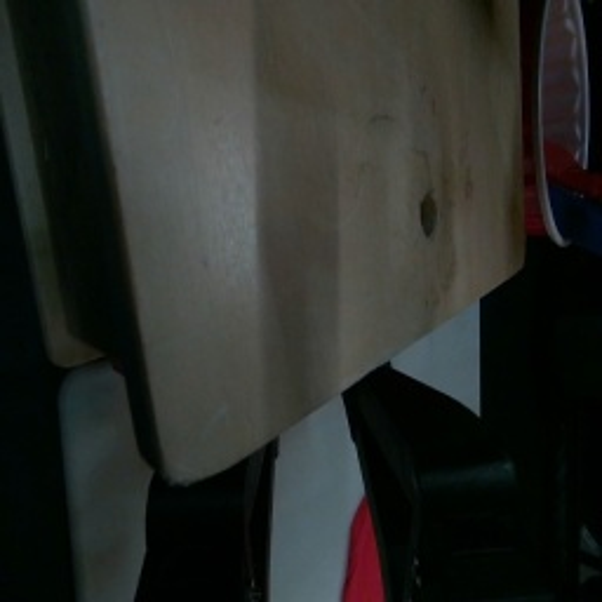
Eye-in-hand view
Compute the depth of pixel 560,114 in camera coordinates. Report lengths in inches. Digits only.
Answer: 7.7
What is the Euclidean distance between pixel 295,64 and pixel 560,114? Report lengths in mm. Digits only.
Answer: 200
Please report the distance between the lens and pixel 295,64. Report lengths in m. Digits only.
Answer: 0.061
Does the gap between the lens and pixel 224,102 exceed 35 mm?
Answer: yes
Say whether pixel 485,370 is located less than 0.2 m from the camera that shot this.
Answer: no
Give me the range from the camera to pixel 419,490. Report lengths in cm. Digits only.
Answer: 7.2
